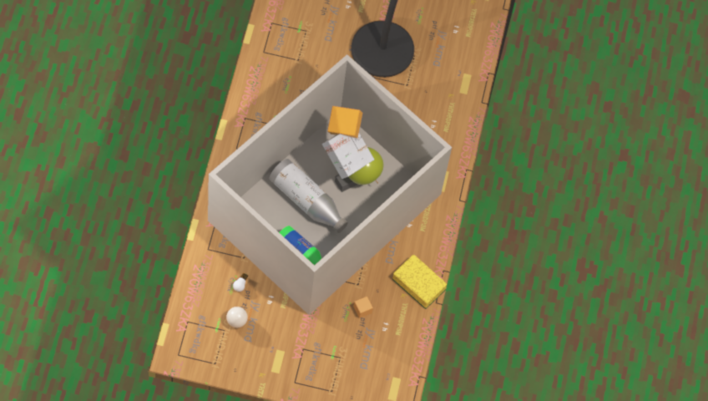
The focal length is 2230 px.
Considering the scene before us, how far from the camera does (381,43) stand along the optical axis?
4848mm

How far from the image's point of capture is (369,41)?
487.5 cm

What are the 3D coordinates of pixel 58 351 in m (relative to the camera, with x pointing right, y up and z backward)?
(-0.688, -0.350, -5.174)

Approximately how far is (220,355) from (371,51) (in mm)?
779

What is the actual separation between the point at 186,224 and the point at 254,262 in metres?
0.73

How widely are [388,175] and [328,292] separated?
31.5cm

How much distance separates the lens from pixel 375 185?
186.60 inches

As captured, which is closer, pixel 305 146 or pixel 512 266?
pixel 305 146

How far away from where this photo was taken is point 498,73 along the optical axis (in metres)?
5.58

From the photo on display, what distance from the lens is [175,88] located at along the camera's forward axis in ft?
18.03

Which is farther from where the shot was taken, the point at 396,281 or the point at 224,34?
the point at 224,34

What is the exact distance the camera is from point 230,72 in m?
5.53

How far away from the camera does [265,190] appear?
185.68 inches

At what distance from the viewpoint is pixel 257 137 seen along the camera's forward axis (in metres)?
4.53

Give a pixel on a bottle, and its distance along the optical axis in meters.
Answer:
(307, 195), 4.654 meters

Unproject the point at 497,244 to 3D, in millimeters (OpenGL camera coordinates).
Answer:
(345, -106, -5369)

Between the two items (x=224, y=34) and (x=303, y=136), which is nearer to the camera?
(x=303, y=136)

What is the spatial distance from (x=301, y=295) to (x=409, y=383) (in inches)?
11.22
